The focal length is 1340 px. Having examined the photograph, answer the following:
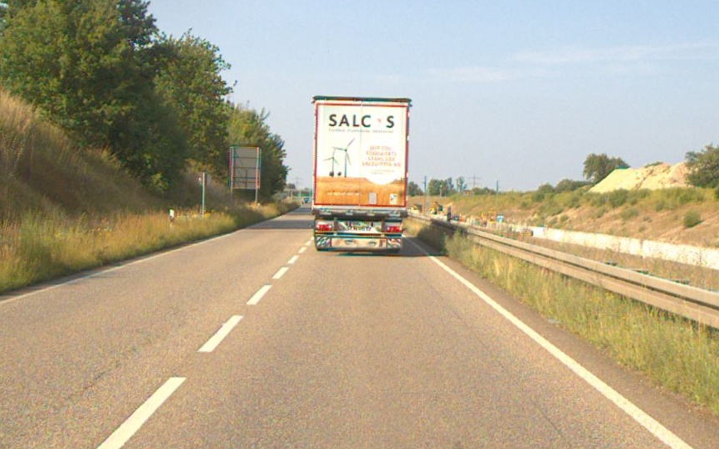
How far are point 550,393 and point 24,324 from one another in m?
8.16

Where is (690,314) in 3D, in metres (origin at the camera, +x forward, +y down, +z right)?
(11.04, 0.71, 2.73)

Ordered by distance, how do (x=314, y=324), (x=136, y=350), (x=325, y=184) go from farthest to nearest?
(x=325, y=184) > (x=314, y=324) > (x=136, y=350)

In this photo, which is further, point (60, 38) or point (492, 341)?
point (60, 38)

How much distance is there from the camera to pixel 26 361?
12886 mm

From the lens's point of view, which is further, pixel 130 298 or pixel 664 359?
pixel 130 298

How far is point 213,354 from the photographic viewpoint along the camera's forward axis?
1342cm

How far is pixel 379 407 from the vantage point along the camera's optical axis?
1019 centimetres

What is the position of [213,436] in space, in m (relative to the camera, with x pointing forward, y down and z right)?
(8.74, 1.31, -0.94)

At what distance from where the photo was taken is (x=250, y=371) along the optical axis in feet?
39.9

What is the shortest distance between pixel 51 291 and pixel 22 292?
496 mm

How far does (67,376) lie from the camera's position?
11705 mm

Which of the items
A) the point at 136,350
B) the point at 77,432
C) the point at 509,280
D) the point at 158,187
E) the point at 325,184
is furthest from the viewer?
the point at 158,187

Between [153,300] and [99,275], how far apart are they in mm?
7239

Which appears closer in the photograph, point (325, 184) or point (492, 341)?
point (492, 341)

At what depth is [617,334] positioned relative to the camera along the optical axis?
13.7 metres

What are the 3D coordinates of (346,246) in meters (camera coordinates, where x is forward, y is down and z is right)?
(35.01, 0.55, -0.34)

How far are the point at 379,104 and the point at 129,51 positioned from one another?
95.8 feet

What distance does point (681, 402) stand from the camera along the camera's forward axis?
10649mm

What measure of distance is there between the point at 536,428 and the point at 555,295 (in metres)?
9.92

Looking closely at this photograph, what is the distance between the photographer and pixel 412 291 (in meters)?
23.1

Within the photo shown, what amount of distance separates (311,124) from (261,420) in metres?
25.5

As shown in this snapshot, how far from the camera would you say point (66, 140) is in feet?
200
